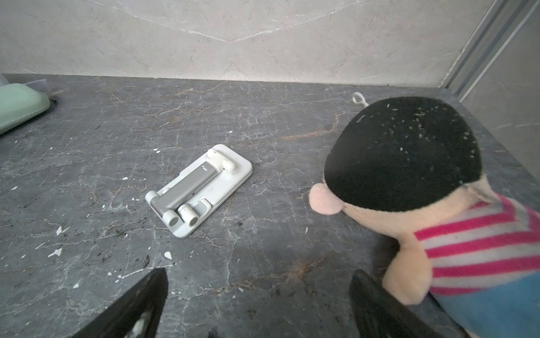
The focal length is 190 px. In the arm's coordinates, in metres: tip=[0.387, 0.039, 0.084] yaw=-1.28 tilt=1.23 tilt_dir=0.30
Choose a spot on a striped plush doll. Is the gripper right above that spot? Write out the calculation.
Striped plush doll: pixel (409, 158)
Where the gripper would land: (259, 307)
Gap right in the picture ≈ 0.106 m
Gap up in the picture ≈ 0.064 m
Picture right, in the arm's axes = (cos(yaw), sin(yaw)) = (cos(-1.28), sin(-1.28)) = (0.287, -0.958)
Picture up, in the arm's axes = (-sin(yaw), cos(yaw)) = (0.958, 0.287)
Move = gap right × picture right + gap up × picture up = 0.106 × (0.287, -0.958) + 0.064 × (0.958, 0.287) = (0.092, -0.083) m
Goal = tip + move = (0.387, 0.039) + (0.092, -0.083) = (0.479, -0.044) m
Distance to move = √(0.092² + (-0.083)²) = 0.124 m
Lined up (within 0.02 m)? 0.124 ≥ 0.02, so no
